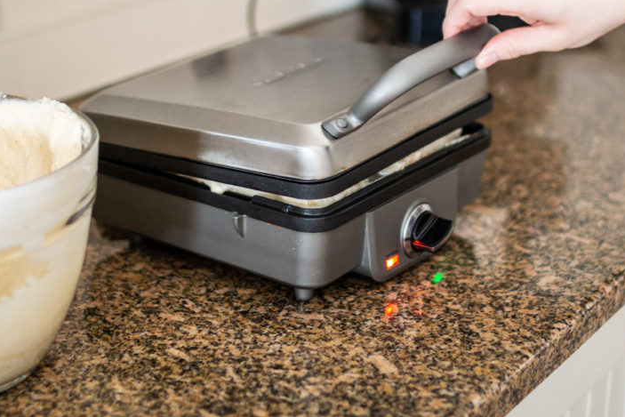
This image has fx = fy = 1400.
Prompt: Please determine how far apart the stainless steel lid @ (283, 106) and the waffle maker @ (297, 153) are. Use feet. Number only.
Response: 0.2

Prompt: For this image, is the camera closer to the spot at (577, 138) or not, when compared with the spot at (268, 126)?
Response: No.

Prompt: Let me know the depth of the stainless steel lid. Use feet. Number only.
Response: 3.9

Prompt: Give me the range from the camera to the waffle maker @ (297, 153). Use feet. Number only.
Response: 3.7

